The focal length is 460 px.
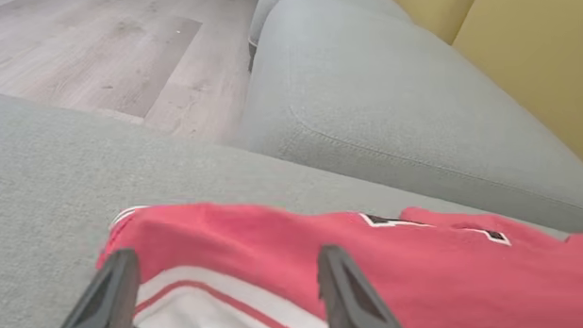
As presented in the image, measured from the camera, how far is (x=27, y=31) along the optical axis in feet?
5.11

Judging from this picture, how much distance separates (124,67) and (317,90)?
1027mm

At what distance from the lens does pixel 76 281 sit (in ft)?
0.74

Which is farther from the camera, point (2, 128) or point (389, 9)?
point (389, 9)

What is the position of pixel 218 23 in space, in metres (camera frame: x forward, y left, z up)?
(2.455, 0.384, 0.728)

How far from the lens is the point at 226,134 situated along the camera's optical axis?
134.8cm

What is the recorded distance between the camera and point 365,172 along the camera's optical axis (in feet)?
2.11

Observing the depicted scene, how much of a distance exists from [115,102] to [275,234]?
1.20 meters

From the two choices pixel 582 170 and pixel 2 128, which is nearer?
pixel 2 128

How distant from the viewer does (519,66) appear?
1.24 m

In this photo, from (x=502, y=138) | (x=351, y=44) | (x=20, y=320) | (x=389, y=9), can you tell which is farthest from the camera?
(x=389, y=9)

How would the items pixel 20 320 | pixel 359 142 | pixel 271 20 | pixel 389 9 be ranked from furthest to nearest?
1. pixel 389 9
2. pixel 271 20
3. pixel 359 142
4. pixel 20 320

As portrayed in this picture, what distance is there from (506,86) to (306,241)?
117.9 centimetres

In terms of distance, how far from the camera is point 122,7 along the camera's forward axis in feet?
7.14

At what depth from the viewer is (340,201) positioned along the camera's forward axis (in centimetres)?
39.1

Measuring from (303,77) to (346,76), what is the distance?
2.90 inches

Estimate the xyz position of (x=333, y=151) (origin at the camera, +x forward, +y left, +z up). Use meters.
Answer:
(0.642, -0.055, 0.016)

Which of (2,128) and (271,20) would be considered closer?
(2,128)

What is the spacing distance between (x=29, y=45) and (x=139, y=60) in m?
0.36

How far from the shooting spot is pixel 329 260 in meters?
0.10

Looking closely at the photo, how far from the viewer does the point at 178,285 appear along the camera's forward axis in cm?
21.2

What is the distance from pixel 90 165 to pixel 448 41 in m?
1.61

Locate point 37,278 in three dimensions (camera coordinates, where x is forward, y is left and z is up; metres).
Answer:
(0.219, 0.132, -0.059)
